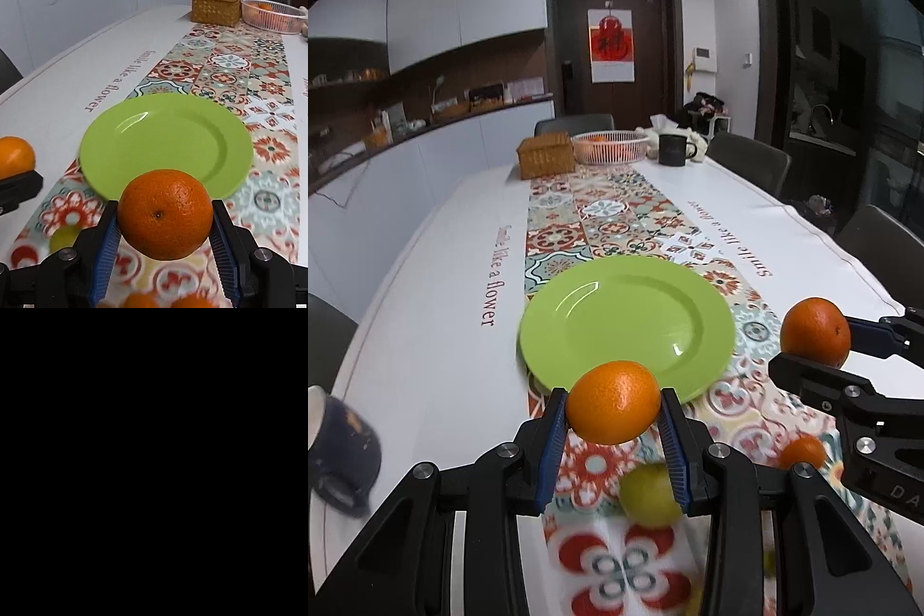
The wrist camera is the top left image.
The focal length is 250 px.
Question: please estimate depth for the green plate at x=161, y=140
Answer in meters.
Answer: 0.337 m

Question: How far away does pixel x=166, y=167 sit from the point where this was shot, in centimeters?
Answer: 30.3 cm

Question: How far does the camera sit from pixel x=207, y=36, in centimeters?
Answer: 65.4 cm

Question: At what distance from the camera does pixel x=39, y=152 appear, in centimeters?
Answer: 34.0 cm

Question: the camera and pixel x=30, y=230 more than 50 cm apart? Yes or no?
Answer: no

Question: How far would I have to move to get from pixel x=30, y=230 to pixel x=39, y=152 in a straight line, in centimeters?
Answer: 13.0 cm

